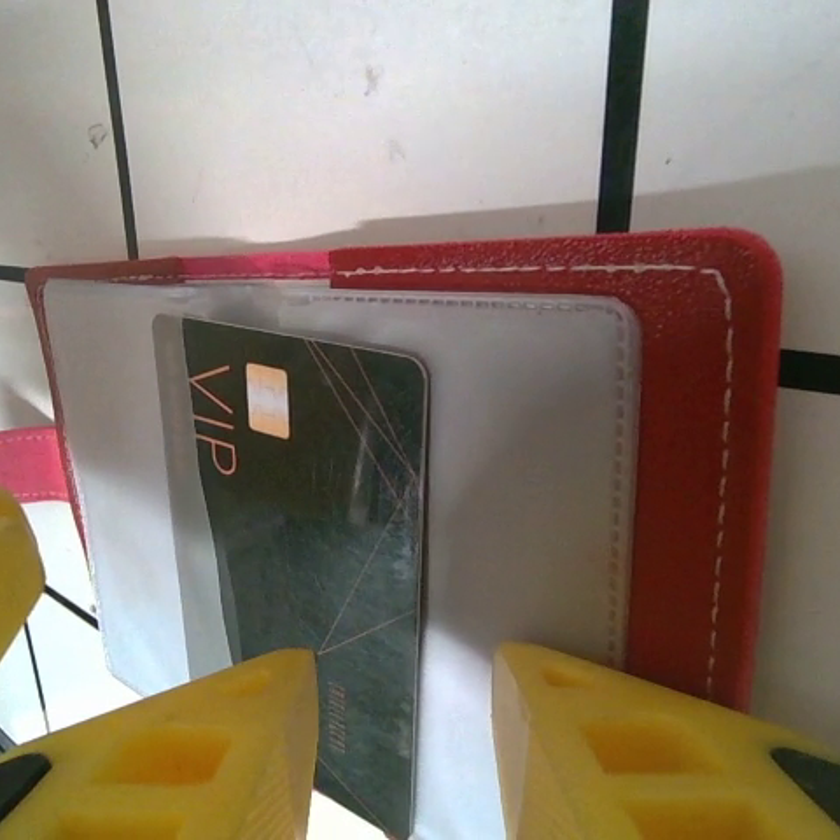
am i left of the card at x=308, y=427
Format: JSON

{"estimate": false}

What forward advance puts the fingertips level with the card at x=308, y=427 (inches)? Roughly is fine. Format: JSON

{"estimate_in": 1}

